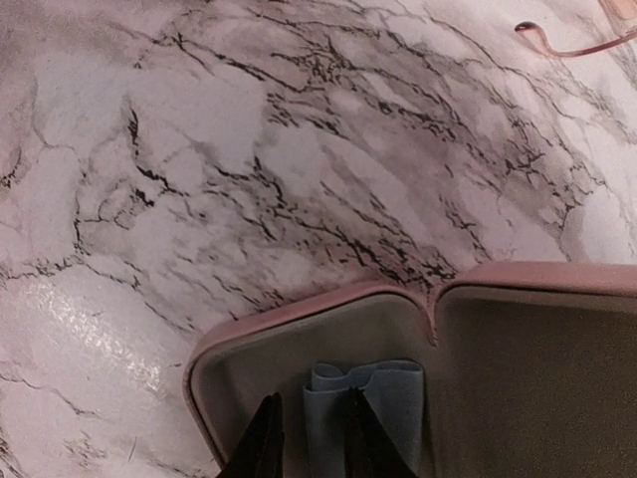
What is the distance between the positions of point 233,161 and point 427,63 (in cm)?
7.5

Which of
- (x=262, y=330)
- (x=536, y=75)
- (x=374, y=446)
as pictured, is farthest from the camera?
(x=536, y=75)

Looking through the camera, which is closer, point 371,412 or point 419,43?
point 371,412

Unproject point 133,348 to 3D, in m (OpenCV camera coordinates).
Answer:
(-0.052, 0.032, 0.088)

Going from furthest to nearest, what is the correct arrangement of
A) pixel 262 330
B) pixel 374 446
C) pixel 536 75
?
pixel 536 75
pixel 262 330
pixel 374 446

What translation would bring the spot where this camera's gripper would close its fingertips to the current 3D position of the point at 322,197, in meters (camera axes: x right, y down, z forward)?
(0.002, -0.063, 0.005)

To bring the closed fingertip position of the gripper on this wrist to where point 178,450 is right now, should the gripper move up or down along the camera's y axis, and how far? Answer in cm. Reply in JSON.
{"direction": "down", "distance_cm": 1.7}

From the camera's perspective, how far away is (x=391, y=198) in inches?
4.05

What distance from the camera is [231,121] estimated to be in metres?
0.093

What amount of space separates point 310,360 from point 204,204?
5.3 centimetres

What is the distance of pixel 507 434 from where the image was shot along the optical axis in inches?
2.92

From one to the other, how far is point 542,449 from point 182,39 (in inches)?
6.18

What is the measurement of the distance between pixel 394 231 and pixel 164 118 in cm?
7.6

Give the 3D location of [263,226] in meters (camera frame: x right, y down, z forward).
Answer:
(-0.013, -0.003, 0.095)

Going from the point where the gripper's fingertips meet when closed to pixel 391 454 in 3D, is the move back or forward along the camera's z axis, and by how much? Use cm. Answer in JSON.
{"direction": "back", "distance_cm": 3.1}

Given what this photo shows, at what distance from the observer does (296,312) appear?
91 mm

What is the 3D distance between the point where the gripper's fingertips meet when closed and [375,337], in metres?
0.029

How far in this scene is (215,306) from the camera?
3.65 inches

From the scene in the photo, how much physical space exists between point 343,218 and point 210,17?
0.250 feet

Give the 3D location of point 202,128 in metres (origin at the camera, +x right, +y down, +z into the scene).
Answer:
(-0.031, -0.031, 0.091)

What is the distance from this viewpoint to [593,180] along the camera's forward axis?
126 millimetres

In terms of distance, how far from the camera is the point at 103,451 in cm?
8.5

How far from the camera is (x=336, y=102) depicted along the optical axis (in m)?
0.099

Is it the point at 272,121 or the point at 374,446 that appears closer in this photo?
the point at 374,446

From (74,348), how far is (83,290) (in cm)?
1.9

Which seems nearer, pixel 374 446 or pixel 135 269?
pixel 374 446

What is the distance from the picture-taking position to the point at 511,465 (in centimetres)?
7.5
